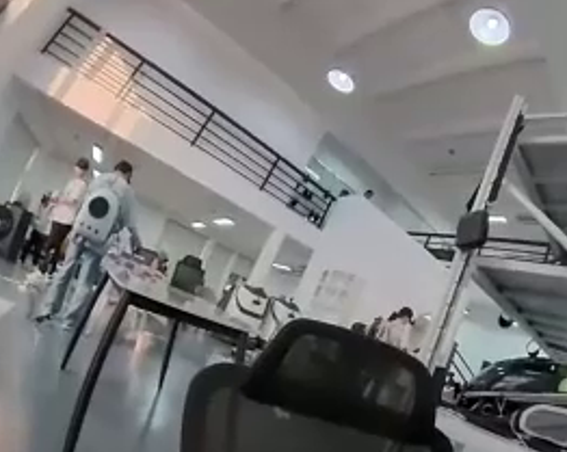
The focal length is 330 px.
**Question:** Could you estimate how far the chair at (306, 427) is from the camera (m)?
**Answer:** 0.557 m

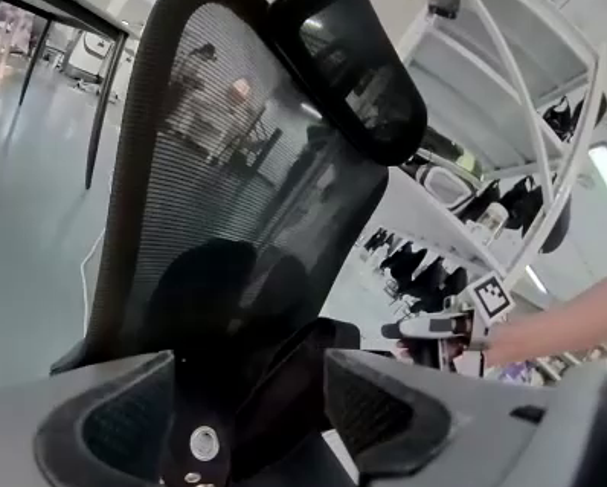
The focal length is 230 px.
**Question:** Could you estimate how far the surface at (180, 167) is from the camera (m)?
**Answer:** 0.197 m

